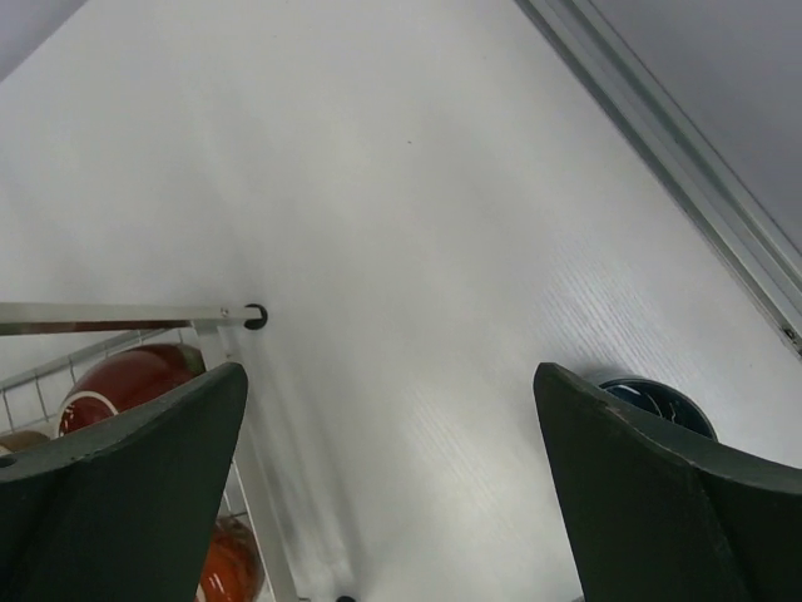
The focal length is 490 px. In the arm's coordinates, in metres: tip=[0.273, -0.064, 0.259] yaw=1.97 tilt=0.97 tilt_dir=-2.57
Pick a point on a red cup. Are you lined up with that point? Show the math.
Red cup: at (129, 379)
Going straight down, the gripper lands at: (468, 354)
Error right in the image: about -0.221 m
Error up in the image: about -0.017 m
Image right, in the arm's axes = (cos(yaw), sin(yaw)) = (cos(1.97), sin(1.97)) = (-0.389, 0.921)
Image up, in the arm's axes = (-sin(yaw), cos(yaw)) = (-0.921, -0.389)
Move = error right * image right + error up * image up = -0.221 * (-0.389, 0.921) + (-0.017) * (-0.921, -0.389) = (0.102, -0.197) m
Target = tip + move = (0.273, -0.064) + (0.102, -0.197) = (0.375, -0.261) m
Distance to move = sqrt(0.102^2 + (-0.197)^2) = 0.222 m
Lined up (within 0.02 m)? 0.222 >= 0.02, so no
